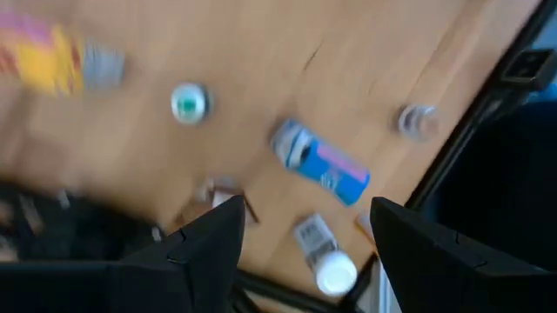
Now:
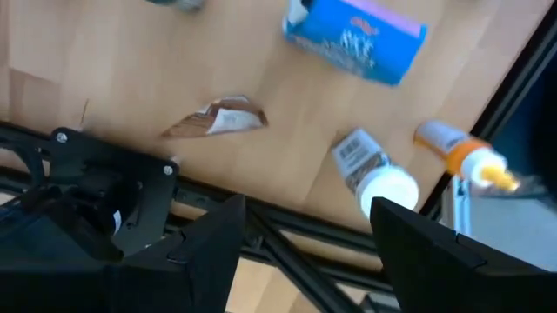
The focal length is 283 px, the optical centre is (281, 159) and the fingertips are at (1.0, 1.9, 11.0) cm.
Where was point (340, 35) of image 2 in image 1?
[320, 176]
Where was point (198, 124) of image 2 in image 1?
[202, 209]
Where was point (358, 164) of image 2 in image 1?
[316, 247]
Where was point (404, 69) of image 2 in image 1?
[355, 200]
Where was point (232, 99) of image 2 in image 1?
[224, 186]
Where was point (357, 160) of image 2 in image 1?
[314, 243]
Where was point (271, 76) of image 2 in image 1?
[255, 166]
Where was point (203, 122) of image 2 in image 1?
[205, 207]
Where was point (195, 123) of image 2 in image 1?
[196, 208]
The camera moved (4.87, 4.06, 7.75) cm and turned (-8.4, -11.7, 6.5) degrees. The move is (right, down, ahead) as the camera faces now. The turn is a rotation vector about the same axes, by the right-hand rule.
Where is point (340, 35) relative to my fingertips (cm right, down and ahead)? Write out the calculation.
In image 1: (320, 176)
Lens distortion: small
Without the rotation = (320, 176) rotated by (8.4, 11.7, -6.5) degrees = (381, 126)
Shift in y = 126 - 35 = 91 px
Pixels from centre = 126 - 159 = -33 px
Depth = (focal length * move down - pixels from centre * move ahead) / shift = (283 * 4.06 - (-33) * 7.75) / 91 = (1148.98 - (-255.75)) / 91 = 1404.73 / 91 = 15.4 cm
Right of the camera = (x - centre x) * depth / focal length = (340 - 281) * 15.4 / 283 = 3.2 cm
Down from the camera = (y - centre y) * depth / focal length = (35 - 159) * 15.4 / 283 = -6.7 cm
From the fingertips = (right, down, depth) - fingertips = (3.2, -6.7, 15.4) - (1.0, 1.9, 11.0) = (2.2, -8.6, 4.4) cm
Would closing now pinch that exact spot? no
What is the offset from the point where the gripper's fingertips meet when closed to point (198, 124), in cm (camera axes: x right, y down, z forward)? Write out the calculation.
In image 1: (202, 209)
Lens distortion: small
Without the rotation = (202, 209) rotated by (8.4, 11.7, -6.5) degrees = (266, 171)
Shift in x = 266 - 198 = 68 px
Pixels from centre = 266 - 281 = -15 px
Depth = (focal length * move right - pixels from centre * move ahead) / shift = (283 * 4.87 - (-15) * 7.75) / 68 = (1378.21 - (-116.25)) / 68 = 1494.46 / 68 = 22.0 cm
Right of the camera = (x - centre x) * depth / focal length = (198 - 281) * 22.0 / 283 = -6.5 cm
Down from the camera = (y - centre y) * depth / focal length = (124 - 159) * 22.0 / 283 = -2.7 cm
From the fingertips = (right, down, depth) - fingertips = (-6.5, -2.7, 22.0) - (1.0, 1.9, 11.0) = (-7.5, -4.6, 11.0) cm
Would closing now pinch that exact spot? no
